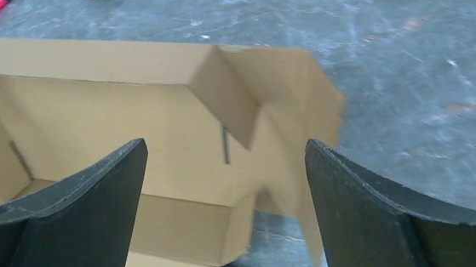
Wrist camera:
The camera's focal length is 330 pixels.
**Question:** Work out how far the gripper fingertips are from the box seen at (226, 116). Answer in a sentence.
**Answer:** From the end effector fingertips to the box seen at (226, 116) it is 6.8 centimetres.

